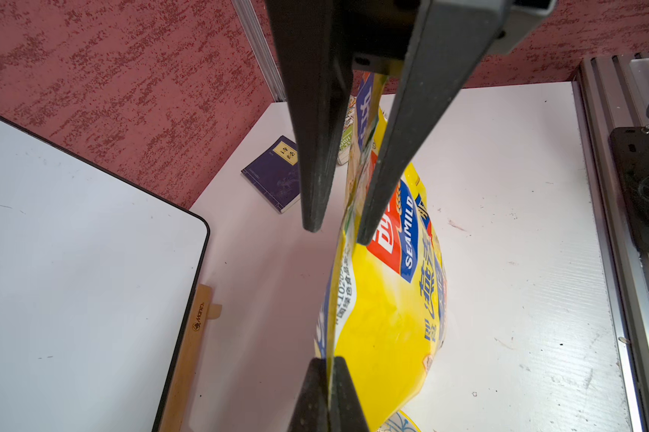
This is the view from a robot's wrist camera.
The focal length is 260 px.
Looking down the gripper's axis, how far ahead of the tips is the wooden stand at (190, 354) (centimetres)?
15.4 centimetres along the approach axis.
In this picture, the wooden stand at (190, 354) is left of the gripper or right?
Confirmed: left.
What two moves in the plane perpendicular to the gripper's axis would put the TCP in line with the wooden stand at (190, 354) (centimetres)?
Move the gripper 17.1 centimetres to the left and 19.2 centimetres down.
